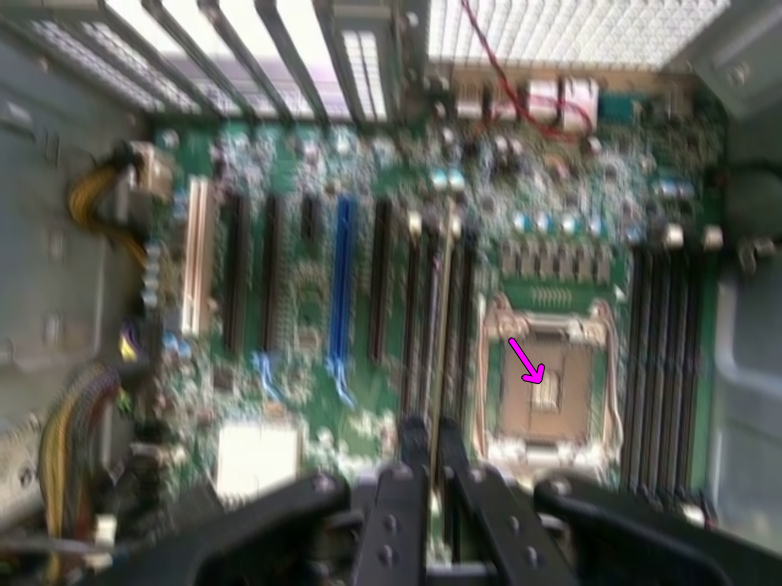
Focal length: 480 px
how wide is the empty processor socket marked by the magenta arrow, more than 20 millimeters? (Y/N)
Y

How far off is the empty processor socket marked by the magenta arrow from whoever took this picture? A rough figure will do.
265 millimeters

